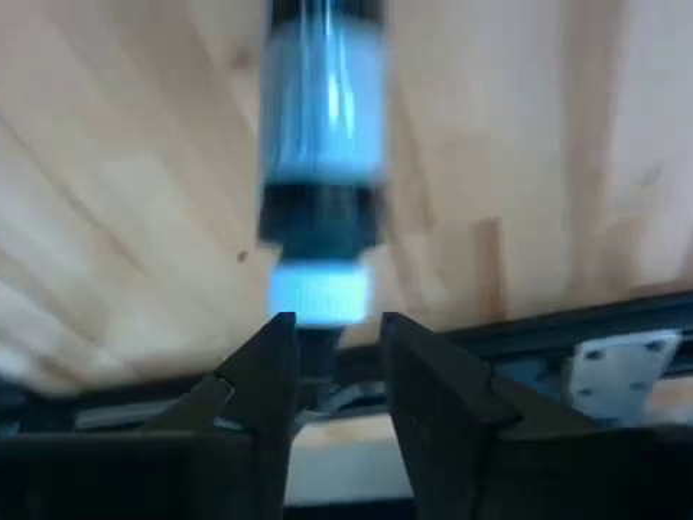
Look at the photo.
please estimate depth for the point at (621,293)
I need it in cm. 27.4 cm, roughly.
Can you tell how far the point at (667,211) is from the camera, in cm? It's 22.6 cm away.
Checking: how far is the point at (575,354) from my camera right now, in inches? 11.1 in, roughly.
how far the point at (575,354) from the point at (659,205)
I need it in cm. Somewhere around 9.8 cm.
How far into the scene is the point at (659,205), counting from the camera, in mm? It's about 223 mm away.
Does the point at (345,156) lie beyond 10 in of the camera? Nope
